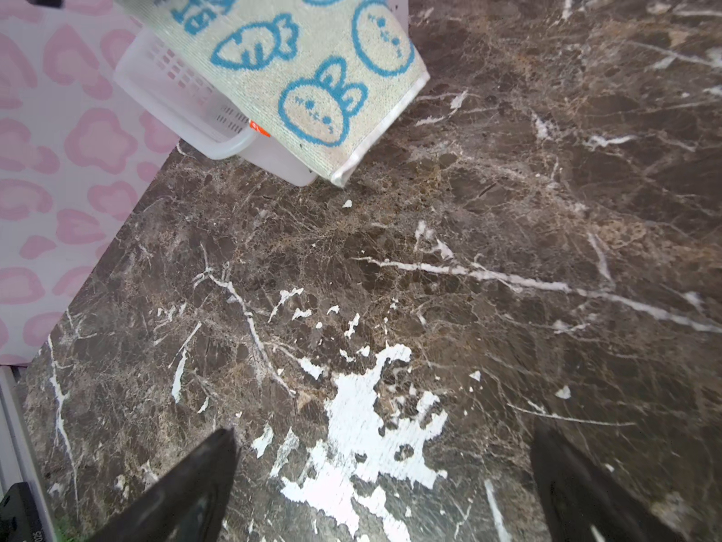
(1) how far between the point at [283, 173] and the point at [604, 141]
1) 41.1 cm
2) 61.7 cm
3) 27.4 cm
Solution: 3
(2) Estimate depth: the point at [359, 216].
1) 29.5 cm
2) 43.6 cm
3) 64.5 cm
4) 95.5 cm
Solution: 1
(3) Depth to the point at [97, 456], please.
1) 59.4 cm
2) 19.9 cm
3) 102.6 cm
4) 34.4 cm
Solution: 4
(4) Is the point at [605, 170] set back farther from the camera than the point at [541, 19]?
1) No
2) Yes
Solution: 1
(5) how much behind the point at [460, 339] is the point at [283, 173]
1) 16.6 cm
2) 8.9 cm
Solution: 2
